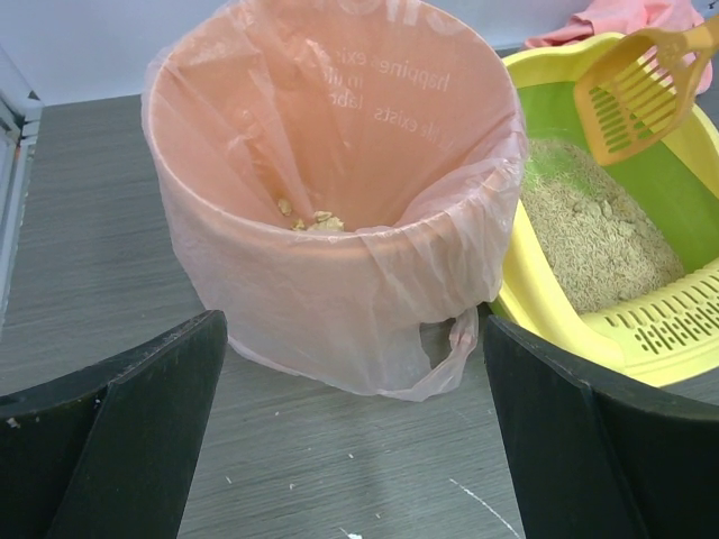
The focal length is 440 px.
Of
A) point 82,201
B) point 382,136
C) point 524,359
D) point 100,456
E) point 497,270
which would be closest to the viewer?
point 100,456

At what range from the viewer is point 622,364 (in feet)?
1.148

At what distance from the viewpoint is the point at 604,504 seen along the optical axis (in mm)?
77

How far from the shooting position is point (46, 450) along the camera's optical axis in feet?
0.207

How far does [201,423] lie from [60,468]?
62mm

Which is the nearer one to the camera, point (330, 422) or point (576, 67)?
point (330, 422)

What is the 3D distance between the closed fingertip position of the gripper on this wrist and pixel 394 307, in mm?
123

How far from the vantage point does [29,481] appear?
61mm

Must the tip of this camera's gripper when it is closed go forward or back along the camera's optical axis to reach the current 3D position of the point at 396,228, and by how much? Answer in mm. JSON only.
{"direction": "forward", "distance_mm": 80}

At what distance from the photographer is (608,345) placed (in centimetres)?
35.4

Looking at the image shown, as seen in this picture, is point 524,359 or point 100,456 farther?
point 524,359

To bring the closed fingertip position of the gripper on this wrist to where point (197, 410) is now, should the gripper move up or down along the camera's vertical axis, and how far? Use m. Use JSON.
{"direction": "down", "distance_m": 0.022}

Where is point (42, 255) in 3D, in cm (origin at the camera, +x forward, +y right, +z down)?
(49.5, -36.2, -1.8)

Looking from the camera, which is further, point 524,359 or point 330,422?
point 330,422

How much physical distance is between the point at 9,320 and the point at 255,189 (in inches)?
12.07

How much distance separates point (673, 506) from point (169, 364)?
10.0 cm

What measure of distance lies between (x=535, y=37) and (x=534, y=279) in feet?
1.493

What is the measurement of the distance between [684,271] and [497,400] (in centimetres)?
49.3

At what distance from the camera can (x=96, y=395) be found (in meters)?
0.076

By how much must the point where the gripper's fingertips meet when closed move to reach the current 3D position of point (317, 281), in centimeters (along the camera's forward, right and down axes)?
(9.2, -2.1, -1.2)

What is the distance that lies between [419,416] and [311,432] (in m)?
0.104

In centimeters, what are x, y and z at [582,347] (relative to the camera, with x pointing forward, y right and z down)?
(35.3, 18.1, 6.2)

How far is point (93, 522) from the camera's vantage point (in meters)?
0.078

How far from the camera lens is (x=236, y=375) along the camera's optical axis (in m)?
0.435

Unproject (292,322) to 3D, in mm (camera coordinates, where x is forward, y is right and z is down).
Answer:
(273, -41, 32)

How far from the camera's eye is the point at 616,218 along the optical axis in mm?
521

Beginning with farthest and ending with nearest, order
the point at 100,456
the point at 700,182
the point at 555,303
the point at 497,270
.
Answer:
the point at 700,182 → the point at 555,303 → the point at 497,270 → the point at 100,456
